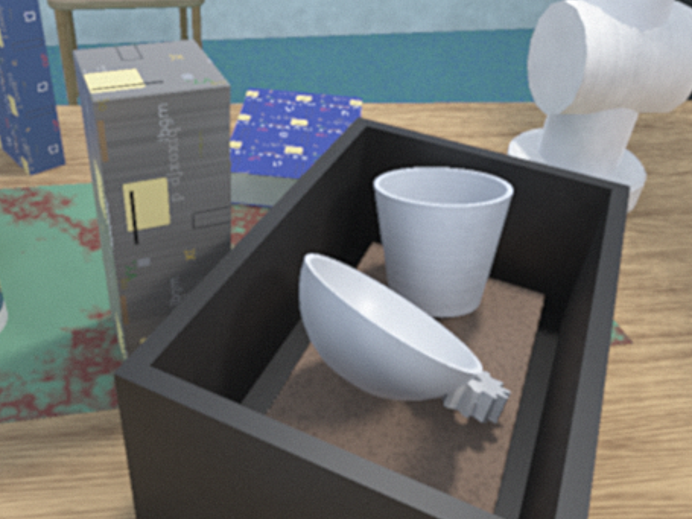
The camera is separated from the box at (11, 63) by 0.56 metres.
The distance from the camera to the surface at (196, 404) comes out to 0.29 metres.
Of the surface at (549, 218) and the book at (283, 140), the lower depth value goes to the surface at (549, 218).
The surface at (266, 439) is at a depth of 0.28 metres.
Seen from the camera, the surface at (101, 396) lies at a depth of 0.43 metres.
Checking the surface at (85, 244) against the surface at (575, 162), the farther from the camera turns out to be the surface at (575, 162).
From the lens, the surface at (592, 411) is about 0.31 metres away.
The distance separating the surface at (549, 218) and the book at (283, 140) is roughly 0.28 metres.
